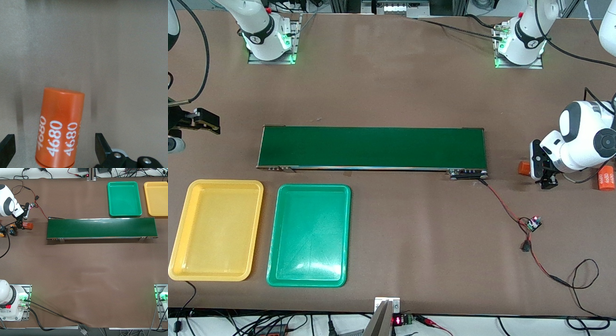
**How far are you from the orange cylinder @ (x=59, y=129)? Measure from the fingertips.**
3.8 cm.

